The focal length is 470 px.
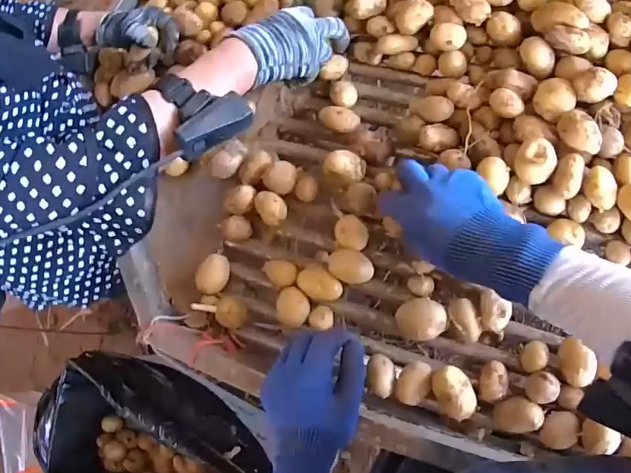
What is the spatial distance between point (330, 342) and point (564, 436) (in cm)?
24.1

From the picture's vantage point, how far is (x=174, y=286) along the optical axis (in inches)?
22.12

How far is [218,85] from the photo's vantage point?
0.402m

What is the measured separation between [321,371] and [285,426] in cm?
6.4

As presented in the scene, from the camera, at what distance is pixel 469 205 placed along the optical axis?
36.3 centimetres

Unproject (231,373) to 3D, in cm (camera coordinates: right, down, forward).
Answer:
(-8.7, 13.7, 45.3)

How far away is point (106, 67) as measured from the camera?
0.663m

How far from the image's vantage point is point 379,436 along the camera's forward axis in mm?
397

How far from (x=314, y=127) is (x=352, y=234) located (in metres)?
0.163

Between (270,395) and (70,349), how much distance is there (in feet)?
4.798

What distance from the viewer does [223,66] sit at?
1.343 feet

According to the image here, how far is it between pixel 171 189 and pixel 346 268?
26.8 centimetres

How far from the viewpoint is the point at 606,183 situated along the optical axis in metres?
0.383

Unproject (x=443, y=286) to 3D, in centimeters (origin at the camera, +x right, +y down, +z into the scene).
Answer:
(12.8, 4.9, 45.4)

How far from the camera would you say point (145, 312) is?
1.669ft

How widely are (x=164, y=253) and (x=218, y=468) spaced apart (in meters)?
0.313

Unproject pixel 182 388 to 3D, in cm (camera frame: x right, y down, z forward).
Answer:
(-21.5, 23.4, 69.0)

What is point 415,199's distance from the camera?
391 millimetres
